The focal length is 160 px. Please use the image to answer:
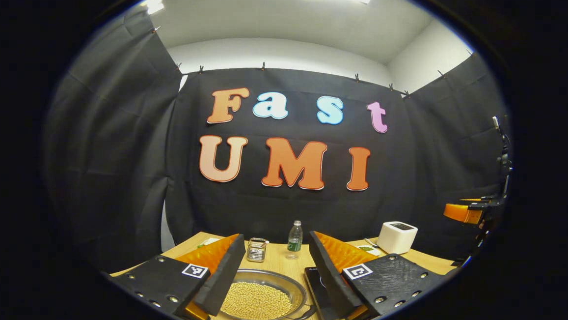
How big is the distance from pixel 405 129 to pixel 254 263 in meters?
1.490

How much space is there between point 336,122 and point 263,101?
50.7cm

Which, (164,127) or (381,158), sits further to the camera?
(381,158)

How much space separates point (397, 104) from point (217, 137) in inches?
58.74

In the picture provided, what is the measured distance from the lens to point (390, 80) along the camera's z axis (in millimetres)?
1473

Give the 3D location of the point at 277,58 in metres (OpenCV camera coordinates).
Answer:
(-0.054, -1.147, 1.267)

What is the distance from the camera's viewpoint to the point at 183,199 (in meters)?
0.858

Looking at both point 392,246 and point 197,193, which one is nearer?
point 392,246

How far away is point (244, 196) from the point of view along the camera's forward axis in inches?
35.23

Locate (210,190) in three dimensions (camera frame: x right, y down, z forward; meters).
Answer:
(-0.448, 0.220, 0.876)

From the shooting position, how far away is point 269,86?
3.245 ft

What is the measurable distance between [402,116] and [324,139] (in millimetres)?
832

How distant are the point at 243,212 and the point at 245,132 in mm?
557

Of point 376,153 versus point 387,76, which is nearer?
point 376,153

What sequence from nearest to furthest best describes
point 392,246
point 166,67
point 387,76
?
point 392,246, point 166,67, point 387,76

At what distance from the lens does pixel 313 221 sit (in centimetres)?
88.8

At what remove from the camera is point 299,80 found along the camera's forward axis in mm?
1013

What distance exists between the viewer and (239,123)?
94.0cm

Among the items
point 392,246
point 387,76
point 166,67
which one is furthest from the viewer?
point 387,76

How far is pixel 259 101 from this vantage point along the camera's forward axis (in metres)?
0.966

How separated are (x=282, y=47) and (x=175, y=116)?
1355 mm

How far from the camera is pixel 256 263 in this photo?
21.19 inches

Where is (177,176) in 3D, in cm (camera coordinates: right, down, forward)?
(-68.8, 12.5, 84.6)
